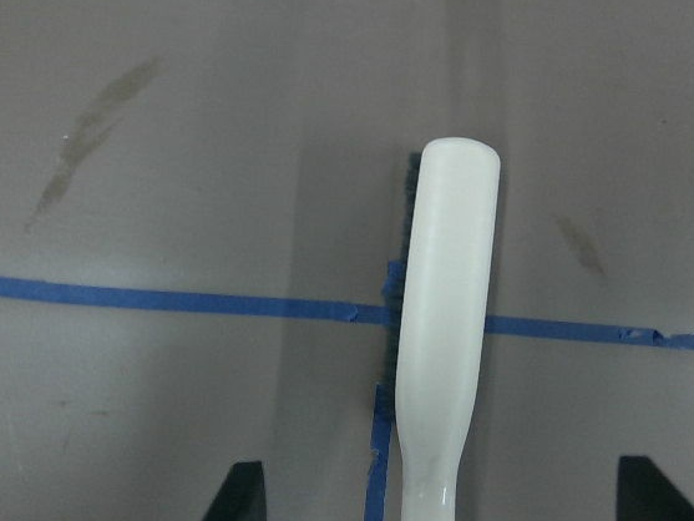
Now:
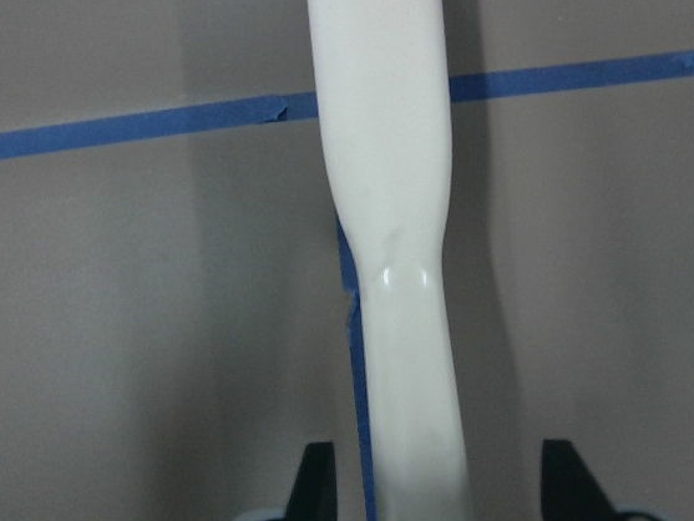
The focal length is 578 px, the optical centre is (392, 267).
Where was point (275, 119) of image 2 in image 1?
[348, 320]
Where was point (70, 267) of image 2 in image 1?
[178, 398]
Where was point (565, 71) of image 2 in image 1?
[545, 324]
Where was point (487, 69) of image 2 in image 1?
[497, 313]
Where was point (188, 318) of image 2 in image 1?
[258, 450]
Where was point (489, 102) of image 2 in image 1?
[493, 336]
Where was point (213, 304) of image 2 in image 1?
[278, 443]
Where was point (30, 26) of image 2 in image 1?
[183, 215]
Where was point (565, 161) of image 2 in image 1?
[534, 385]
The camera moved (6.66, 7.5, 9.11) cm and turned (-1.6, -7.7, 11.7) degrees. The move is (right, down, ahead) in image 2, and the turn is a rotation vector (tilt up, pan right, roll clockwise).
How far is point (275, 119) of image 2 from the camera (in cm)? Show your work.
Match in image 1: (348, 320)
Lens distortion: small
Corrected for the turn = (348, 320) rotated by (1.6, 7.7, -11.7) degrees = (435, 304)
Disparity in y = 304 − 119 = 185 px
Pixels from centre = 304 − 267 = 37 px
Depth = (focal length × move down − pixels from centre × move ahead) ÷ disparity = (578 × 7.5 − 37 × 9.11) ÷ 185 = (4335 − 337.07) ÷ 185 = 3997.93 ÷ 185 = 21.6 cm
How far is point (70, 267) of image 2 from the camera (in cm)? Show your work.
Match in image 1: (178, 398)
Lens distortion: small
Corrected for the turn = (178, 398) rotated by (1.6, 7.7, -11.7) degrees = (291, 408)
Disparity in x = 291 − 70 = 221 px
Pixels from centre = 291 − 392 = -101 px
Depth = (focal length × move right − pixels from centre × move ahead) ÷ disparity = (578 × 6.66 − (-101) × 9.11) ÷ 221 = (3849.48 − (-920.11)) ÷ 221 = 4769.59 ÷ 221 = 21.6 cm
